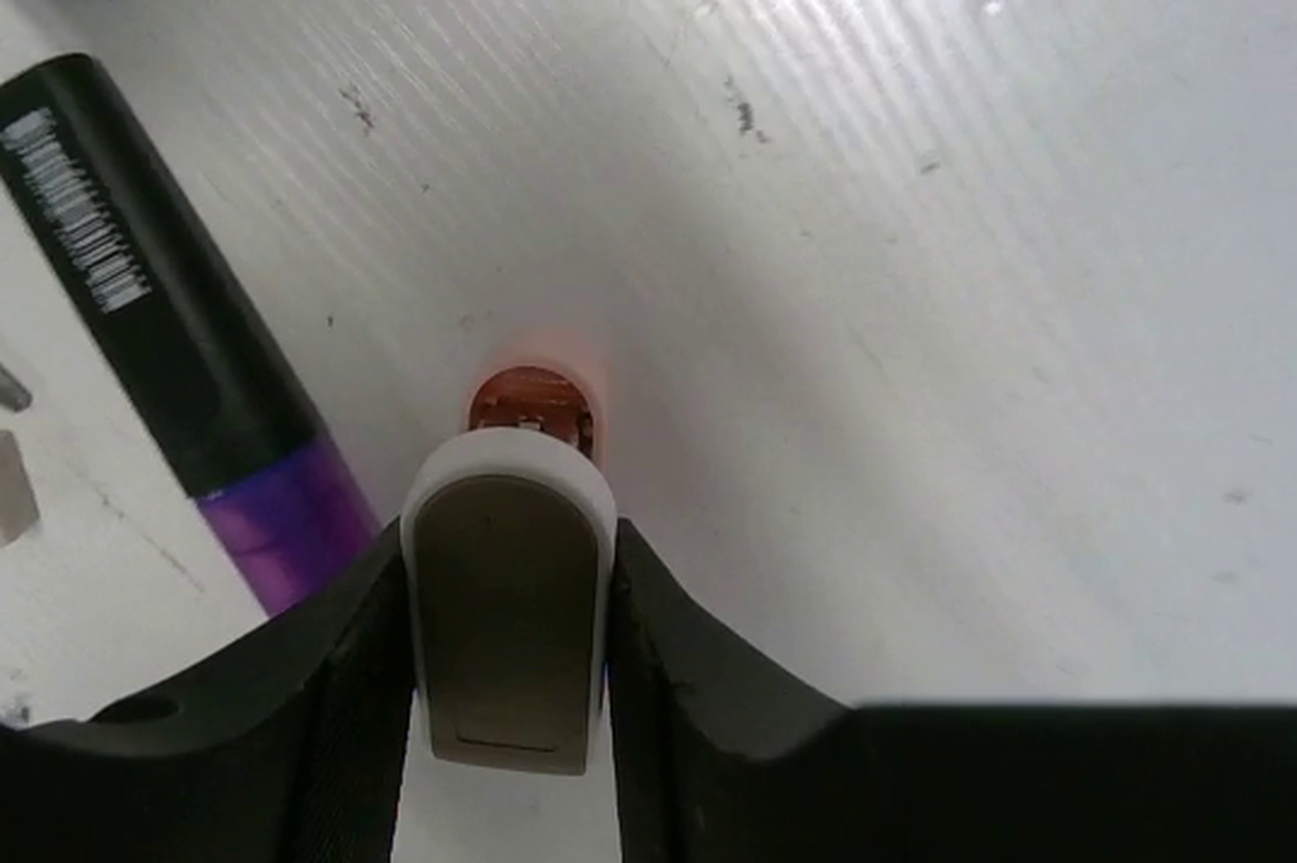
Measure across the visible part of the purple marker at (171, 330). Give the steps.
Real size ≈ 2.5 cm
Opposite edges: (113, 366), (241, 289)
Apparent size = √((241 − 113)² + (366 − 289)²) = 149 px
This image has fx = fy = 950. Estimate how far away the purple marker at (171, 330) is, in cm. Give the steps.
Distance from the camera = focal length × real size / apparent size = 950 × 2.5 / 149 = 15.9 cm
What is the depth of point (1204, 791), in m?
0.033
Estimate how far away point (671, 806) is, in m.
0.076
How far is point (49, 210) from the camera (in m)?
0.153
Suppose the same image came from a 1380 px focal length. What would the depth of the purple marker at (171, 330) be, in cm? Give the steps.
Distance from the camera = focal length × real size / apparent size = 1380 × 2.5 / 149 = 23.2 cm
